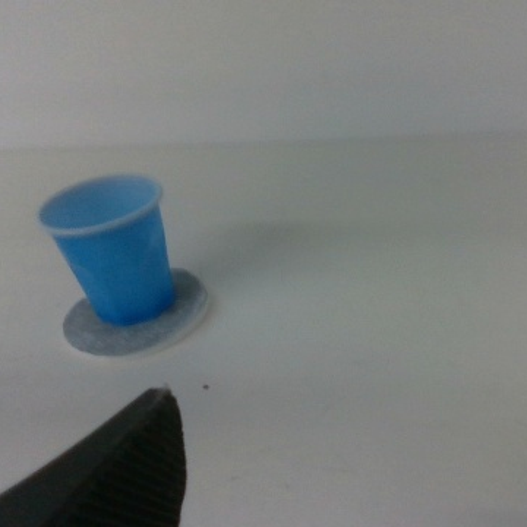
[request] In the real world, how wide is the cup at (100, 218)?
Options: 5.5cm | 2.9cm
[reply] 5.5cm
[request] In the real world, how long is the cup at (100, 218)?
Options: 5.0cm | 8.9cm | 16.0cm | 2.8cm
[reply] 8.9cm
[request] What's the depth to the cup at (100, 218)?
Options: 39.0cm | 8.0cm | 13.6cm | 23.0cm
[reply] 39.0cm
